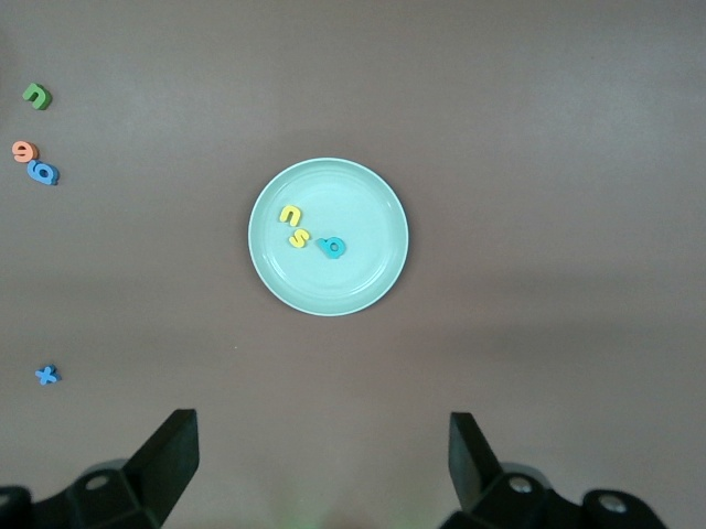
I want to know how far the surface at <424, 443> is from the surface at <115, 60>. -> That's roughly 649 mm.
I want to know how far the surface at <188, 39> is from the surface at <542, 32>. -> That's roughly 422 mm.
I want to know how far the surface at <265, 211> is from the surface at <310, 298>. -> That's roughly 126 mm.
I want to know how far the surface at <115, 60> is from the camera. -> Depth: 513 mm.
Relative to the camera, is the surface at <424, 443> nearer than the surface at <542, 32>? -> Nope
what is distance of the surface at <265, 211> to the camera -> 533 mm.
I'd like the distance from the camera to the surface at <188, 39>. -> Close to 507 mm.
